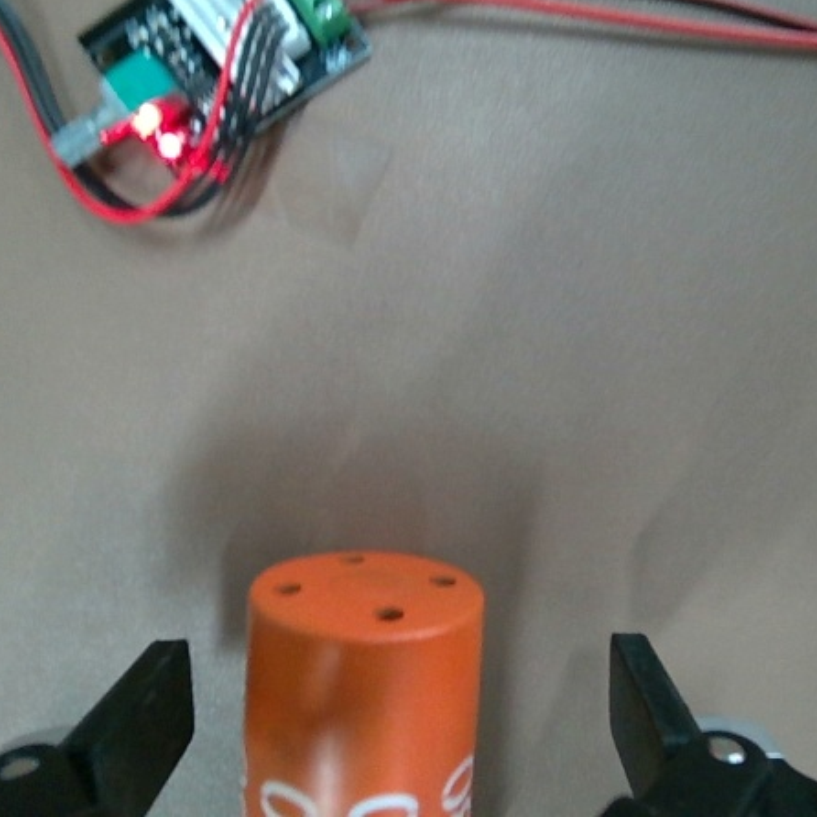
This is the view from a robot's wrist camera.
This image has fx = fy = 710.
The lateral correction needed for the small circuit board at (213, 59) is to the left.
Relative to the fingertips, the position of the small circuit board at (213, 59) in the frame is higher.
